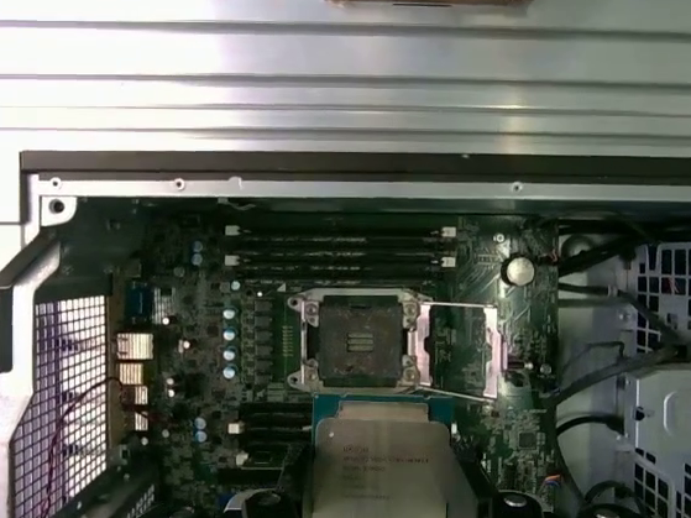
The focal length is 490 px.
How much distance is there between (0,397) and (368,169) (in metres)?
0.18

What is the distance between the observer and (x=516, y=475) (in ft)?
1.14

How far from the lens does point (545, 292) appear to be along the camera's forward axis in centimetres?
35.1

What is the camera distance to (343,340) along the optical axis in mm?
347

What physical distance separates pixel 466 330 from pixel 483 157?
179 millimetres

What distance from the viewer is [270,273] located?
348 millimetres

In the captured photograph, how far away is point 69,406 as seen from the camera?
0.26 m

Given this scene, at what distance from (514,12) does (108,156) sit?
0.32m

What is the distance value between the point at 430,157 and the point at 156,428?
0.27 meters

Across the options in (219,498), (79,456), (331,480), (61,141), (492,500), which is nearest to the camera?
(492,500)

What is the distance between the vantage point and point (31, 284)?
0.700ft

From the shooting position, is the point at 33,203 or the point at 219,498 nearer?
the point at 33,203

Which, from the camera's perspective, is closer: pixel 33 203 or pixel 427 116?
pixel 33 203

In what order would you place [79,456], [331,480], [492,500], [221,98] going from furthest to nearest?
[221,98] → [79,456] → [331,480] → [492,500]

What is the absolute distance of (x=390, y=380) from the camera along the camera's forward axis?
34.7 centimetres

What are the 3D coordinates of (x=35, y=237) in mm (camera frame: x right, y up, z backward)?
(-127, 9, -201)

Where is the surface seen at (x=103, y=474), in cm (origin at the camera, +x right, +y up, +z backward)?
(-15.2, -13.5, -30.3)

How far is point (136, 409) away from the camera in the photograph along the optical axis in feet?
1.09

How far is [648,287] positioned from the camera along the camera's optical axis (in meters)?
0.34

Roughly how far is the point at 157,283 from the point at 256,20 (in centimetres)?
21.0

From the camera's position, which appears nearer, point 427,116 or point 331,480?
point 331,480

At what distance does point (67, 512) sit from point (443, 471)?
224mm

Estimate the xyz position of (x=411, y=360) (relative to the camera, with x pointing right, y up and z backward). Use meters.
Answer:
(0.047, -0.072, -0.346)
